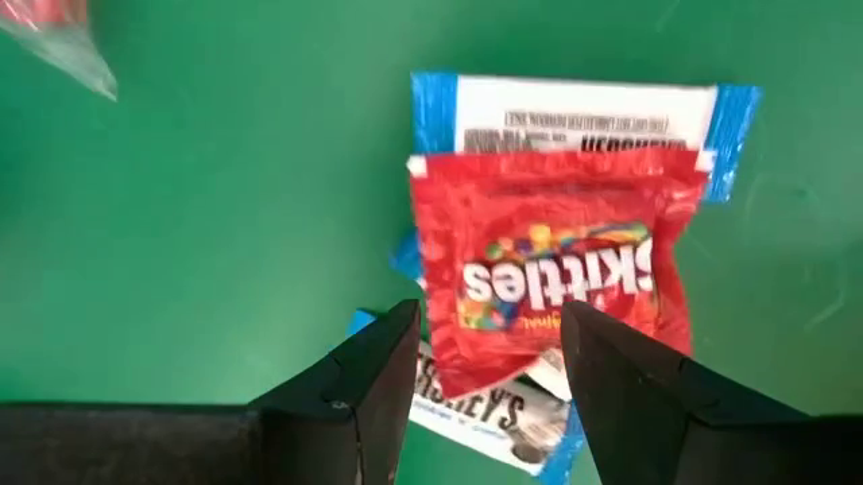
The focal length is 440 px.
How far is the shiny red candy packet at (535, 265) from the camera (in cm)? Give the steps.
True span ≈ 8.0 cm
Edge pixels: (424, 277), (671, 252)
Apparent span = √((671 - 424)² + (277 - 252)²) = 248 px
Depth = focal length × true span / apparent span = 440 × 8.0 / 248 = 14.2 cm
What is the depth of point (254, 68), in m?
0.133
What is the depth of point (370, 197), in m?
0.145
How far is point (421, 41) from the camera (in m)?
0.126
